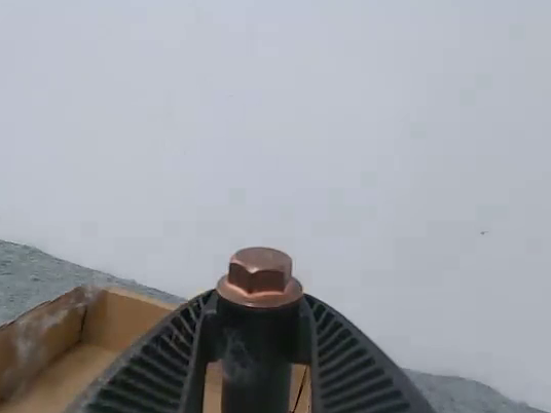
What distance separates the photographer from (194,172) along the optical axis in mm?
515

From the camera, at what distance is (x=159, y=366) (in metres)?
0.093

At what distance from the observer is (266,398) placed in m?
0.119

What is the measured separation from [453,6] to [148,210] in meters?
0.371

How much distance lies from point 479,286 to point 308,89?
0.257 metres

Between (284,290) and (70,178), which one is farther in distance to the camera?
(70,178)

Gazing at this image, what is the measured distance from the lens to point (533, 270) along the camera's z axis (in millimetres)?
450

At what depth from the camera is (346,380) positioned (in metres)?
0.089

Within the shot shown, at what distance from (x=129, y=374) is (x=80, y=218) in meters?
0.494

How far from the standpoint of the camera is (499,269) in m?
0.456

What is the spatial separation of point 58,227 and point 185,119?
0.202 metres

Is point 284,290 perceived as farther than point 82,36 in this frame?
No

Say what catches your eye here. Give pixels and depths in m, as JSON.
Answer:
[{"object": "wall", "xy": [309, 91], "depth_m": 0.463}, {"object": "bolt", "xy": [259, 274], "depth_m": 0.112}]

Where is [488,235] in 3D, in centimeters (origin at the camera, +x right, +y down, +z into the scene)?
(20.5, 2.8, 45.0)

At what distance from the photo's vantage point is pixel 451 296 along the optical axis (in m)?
0.471

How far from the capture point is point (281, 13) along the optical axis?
45.2 centimetres

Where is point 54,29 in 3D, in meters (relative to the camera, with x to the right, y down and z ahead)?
(-0.240, -0.193, 0.507)
